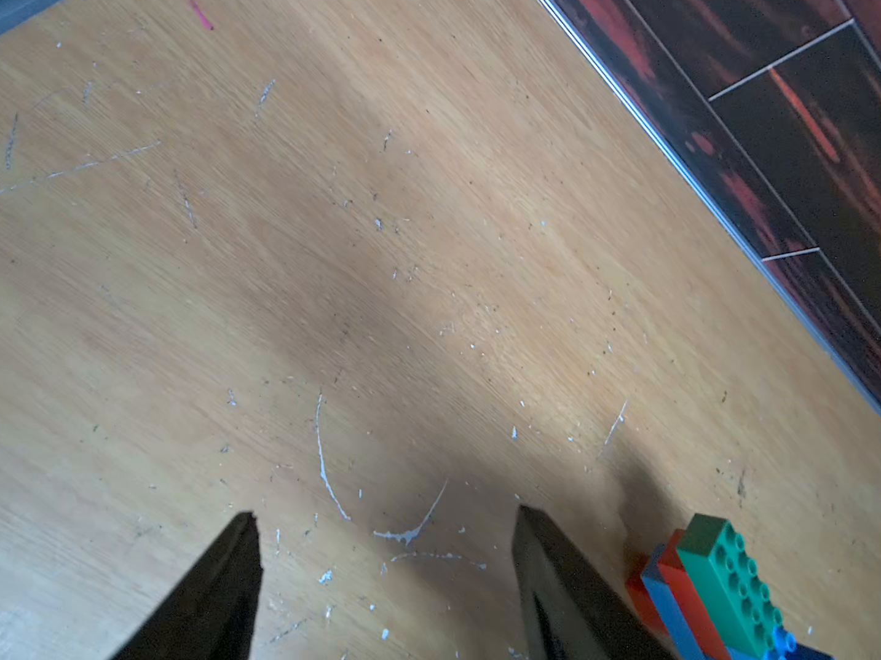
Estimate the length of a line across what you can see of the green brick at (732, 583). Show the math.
True size: about 3.8 cm
Endpoints: (702, 599), (756, 571)
Size in pixels = sqrt((756 - 702)^2 + (599 - 571)^2) = 61 px
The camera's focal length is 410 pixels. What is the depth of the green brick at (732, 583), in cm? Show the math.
Distance = focal length * true size / size in pixels = 410 * 3.8 / 61 = 25.5 cm
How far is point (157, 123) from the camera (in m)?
0.234
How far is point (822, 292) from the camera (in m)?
0.511
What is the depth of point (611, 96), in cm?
45.1
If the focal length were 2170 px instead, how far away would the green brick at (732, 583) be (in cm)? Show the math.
Distance = focal length * true size / size in pixels = 2170 * 3.8 / 61 = 135.2 cm
